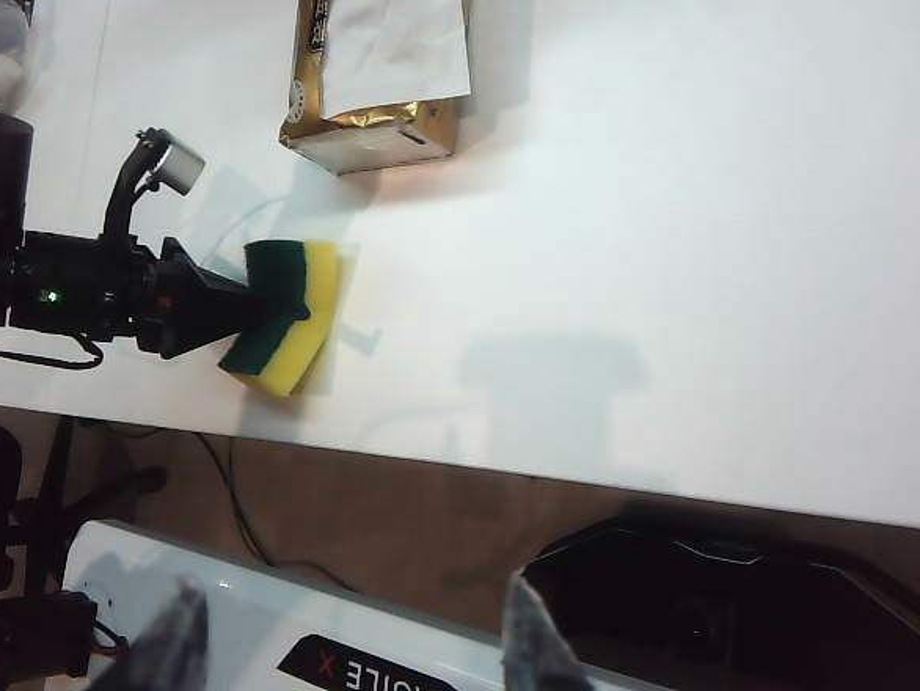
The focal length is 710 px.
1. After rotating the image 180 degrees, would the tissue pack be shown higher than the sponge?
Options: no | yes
no
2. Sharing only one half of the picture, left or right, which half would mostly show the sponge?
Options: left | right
left
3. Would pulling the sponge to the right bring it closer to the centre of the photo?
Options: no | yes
yes
